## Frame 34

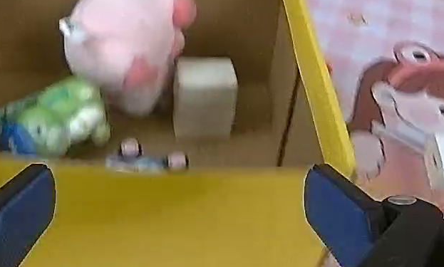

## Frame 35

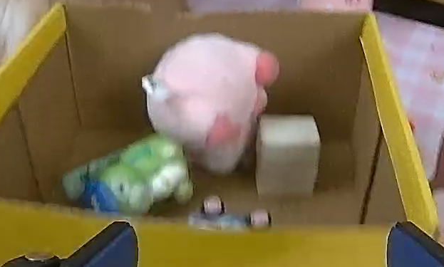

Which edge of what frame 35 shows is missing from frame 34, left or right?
left
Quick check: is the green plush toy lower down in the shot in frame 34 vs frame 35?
no
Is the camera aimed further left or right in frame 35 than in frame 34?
left
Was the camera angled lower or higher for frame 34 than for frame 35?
lower
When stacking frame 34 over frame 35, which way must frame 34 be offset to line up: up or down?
down
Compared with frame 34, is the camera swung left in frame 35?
yes
